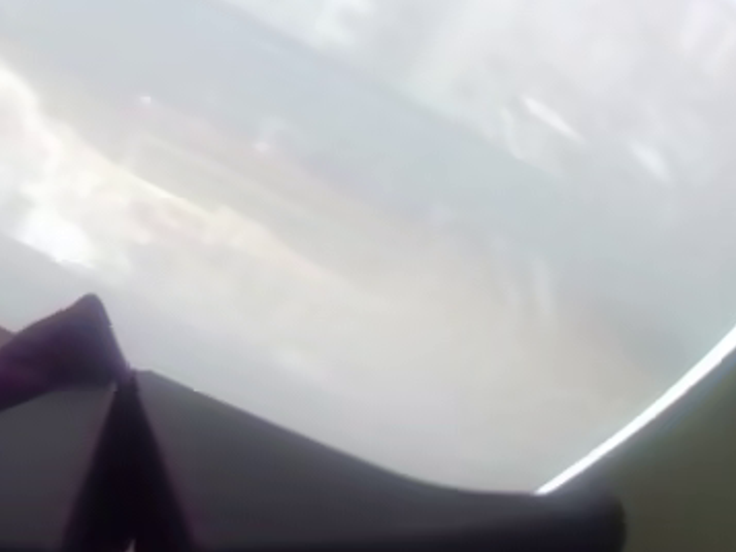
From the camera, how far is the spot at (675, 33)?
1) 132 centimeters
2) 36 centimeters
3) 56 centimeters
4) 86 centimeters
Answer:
3
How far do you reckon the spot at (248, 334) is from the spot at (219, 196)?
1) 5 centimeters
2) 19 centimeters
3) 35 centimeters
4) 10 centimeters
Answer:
2
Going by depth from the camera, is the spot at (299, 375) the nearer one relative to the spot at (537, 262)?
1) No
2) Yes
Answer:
1
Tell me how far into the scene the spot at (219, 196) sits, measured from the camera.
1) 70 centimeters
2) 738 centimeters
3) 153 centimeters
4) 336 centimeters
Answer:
1
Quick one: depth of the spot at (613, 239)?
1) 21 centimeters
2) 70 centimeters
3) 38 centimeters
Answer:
2
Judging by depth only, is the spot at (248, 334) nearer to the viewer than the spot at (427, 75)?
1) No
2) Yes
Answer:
1
